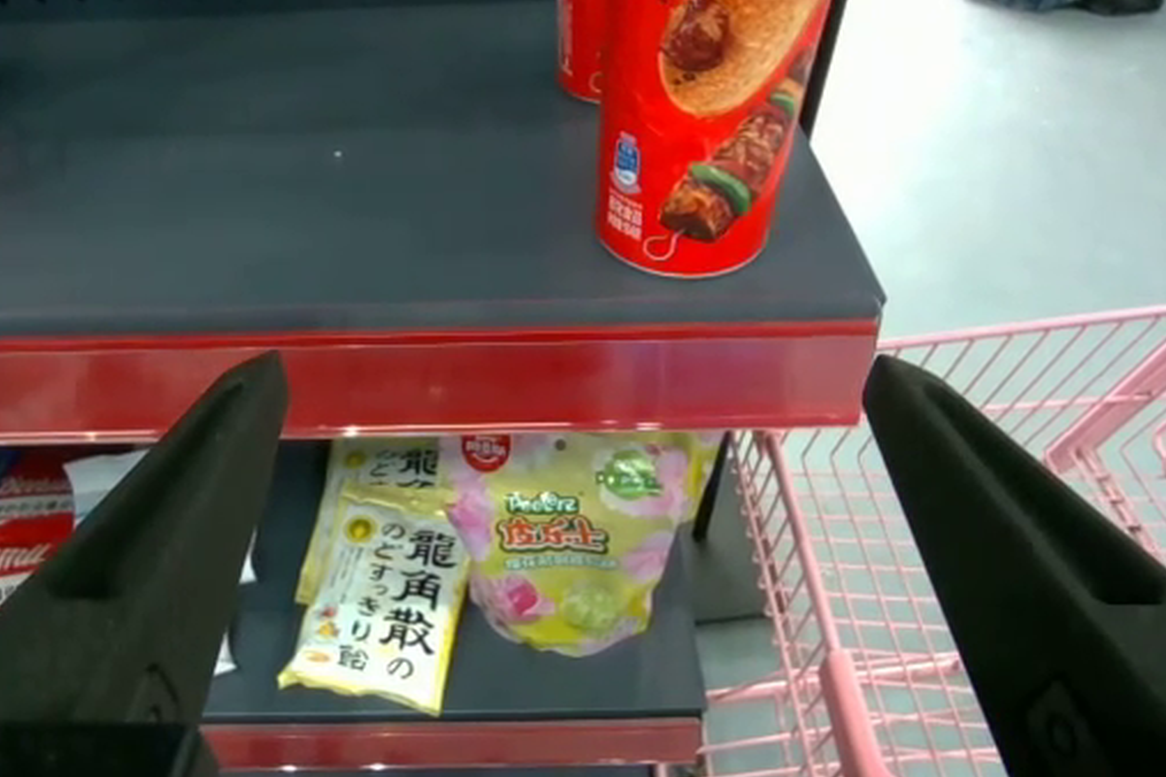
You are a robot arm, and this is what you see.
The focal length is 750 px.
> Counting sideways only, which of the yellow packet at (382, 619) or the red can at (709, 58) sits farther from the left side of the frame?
The red can
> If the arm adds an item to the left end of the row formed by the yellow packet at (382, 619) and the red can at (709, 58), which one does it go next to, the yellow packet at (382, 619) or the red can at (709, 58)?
The yellow packet
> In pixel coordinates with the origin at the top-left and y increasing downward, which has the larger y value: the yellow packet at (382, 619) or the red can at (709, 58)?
The yellow packet
